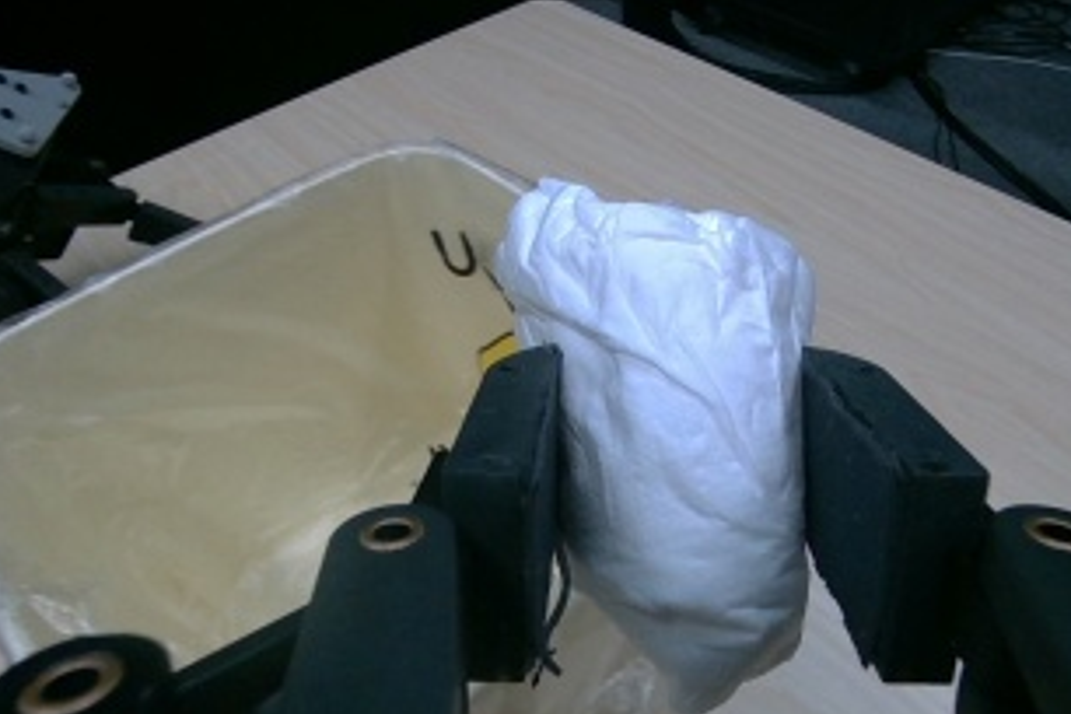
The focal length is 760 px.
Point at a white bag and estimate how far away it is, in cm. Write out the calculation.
Pixel: (666, 418)
Edges: (635, 203), (755, 675)
Size in the image = √((755 − 635)² + (675 − 203)²) = 487 px
Actual size ≈ 6.4 cm
Depth = focal length × actual size / size in the image = 760 × 6.4 / 487 = 10.0 cm
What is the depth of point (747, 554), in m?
0.09
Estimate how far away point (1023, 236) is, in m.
0.43
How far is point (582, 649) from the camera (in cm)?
16.6
